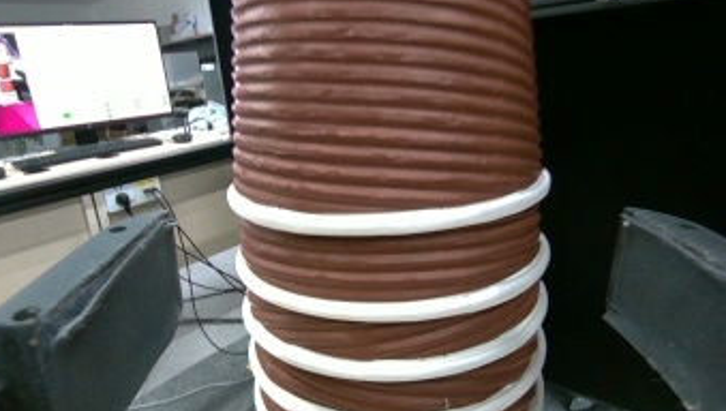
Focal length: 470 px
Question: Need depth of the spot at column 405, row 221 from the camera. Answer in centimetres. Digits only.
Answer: 9.3

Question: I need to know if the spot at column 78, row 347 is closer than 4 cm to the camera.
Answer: nope

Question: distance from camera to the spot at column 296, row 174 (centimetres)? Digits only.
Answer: 9.8

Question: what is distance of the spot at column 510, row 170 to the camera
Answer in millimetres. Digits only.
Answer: 103

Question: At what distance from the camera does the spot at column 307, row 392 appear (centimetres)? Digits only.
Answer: 11.2

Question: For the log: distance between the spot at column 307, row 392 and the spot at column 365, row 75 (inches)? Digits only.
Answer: 2.9

